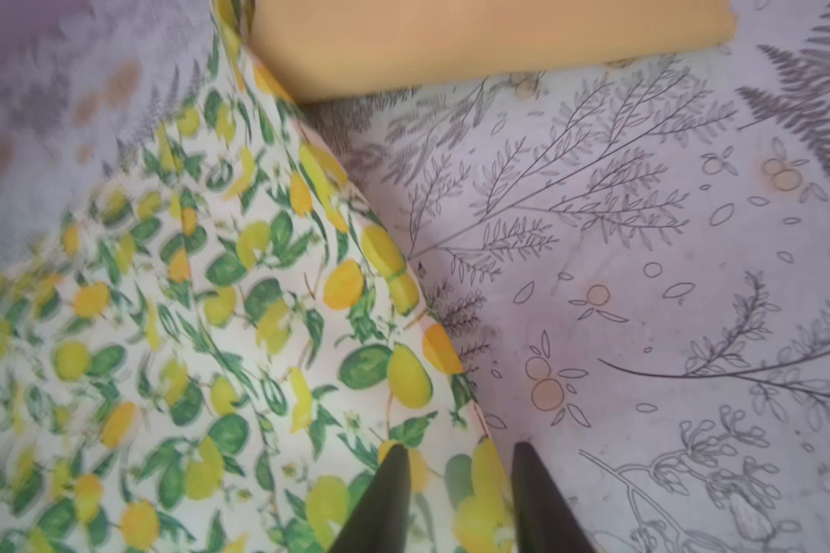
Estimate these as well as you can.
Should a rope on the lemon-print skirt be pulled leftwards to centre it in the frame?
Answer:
no
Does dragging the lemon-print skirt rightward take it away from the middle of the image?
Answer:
no
